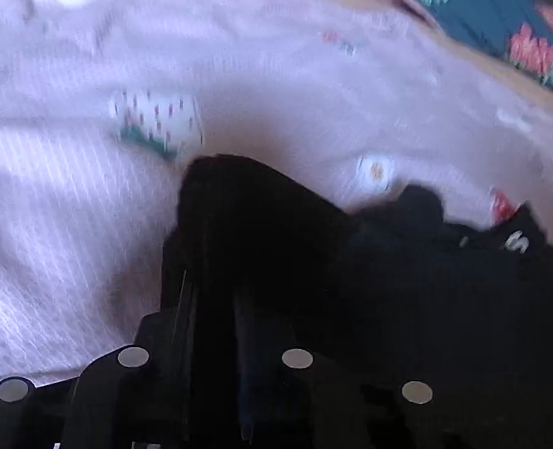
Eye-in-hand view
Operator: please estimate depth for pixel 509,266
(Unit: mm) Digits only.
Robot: 234
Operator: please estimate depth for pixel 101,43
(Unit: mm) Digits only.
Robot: 260
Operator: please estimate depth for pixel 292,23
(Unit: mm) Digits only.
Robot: 393
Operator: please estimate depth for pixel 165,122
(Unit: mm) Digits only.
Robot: 219
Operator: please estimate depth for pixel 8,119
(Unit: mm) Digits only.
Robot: 165
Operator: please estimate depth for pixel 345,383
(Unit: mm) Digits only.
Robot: 73
